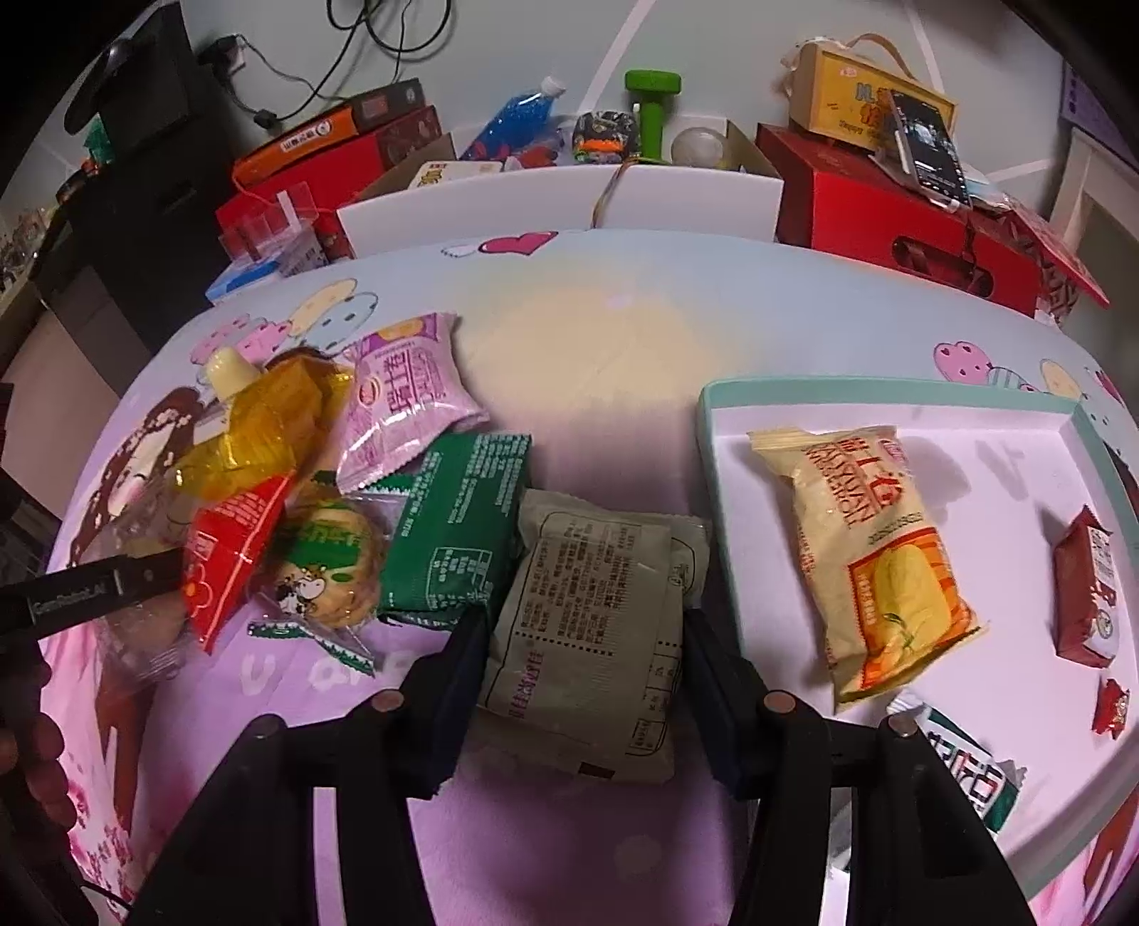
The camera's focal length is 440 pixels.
**Would you mind estimating how wide the grey-green packet located at (595, 627) is?**
About 4.7 cm, judging by the image.

**Okay, the tablecloth located at (584, 342) versus the grey-green packet located at (595, 627): which one's closer to the camera?**
The grey-green packet.

**Give me the range from the camera to the tray located at (890, 399).**
Roughly 15.7 cm.

